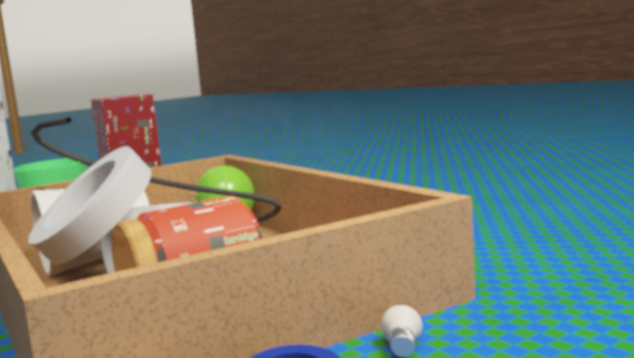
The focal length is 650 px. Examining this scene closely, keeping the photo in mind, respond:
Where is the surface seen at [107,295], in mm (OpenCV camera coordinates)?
(-110, 62, 329)

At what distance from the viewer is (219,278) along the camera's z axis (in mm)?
363

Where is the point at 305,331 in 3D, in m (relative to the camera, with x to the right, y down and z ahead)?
(-0.008, 0.094, 0.399)

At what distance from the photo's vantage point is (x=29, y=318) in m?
0.31

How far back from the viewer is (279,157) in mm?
1283

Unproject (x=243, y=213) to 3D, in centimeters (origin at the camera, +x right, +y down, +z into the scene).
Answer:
(-5.5, 2.6, 46.8)

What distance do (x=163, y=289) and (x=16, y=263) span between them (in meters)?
0.10

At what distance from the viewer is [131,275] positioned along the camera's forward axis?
336mm

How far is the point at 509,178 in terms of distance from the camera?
2.951ft

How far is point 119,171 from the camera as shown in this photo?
0.47m

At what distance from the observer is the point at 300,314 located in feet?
1.30

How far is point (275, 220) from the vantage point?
0.69m

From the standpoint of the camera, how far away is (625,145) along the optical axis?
108.9 centimetres
